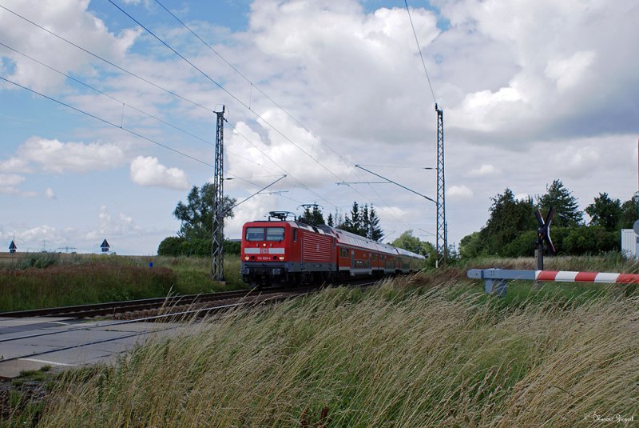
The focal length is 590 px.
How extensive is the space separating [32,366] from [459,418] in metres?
5.83

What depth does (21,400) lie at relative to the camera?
5.52 meters

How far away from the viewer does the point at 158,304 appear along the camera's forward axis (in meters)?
18.7

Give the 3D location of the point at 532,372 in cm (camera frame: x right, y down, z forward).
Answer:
(170, 126, 472)

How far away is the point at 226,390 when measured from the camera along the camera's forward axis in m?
4.38

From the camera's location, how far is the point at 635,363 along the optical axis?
5.10 meters

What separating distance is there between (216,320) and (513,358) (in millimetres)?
3627

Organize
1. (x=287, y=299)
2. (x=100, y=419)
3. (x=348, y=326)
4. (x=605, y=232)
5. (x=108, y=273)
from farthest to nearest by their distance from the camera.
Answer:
(x=605, y=232)
(x=108, y=273)
(x=287, y=299)
(x=348, y=326)
(x=100, y=419)

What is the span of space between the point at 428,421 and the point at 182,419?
1.64 m

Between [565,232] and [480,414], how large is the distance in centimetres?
6269

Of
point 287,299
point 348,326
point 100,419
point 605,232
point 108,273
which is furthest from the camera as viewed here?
point 605,232

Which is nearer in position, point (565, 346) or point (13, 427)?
point (13, 427)

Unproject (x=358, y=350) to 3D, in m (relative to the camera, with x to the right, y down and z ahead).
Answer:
(0.37, 1.31, 5.66)

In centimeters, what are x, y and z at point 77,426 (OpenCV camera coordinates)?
(-164, 143, 400)

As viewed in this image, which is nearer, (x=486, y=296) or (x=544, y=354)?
(x=544, y=354)

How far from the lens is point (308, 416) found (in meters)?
4.33

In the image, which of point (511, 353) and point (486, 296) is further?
point (486, 296)

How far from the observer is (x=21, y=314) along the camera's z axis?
15758 mm

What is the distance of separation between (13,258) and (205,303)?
1428 cm

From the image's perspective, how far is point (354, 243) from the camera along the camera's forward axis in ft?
130

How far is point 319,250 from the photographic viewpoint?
31.7 m

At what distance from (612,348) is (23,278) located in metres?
18.9

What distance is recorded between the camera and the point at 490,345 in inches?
235
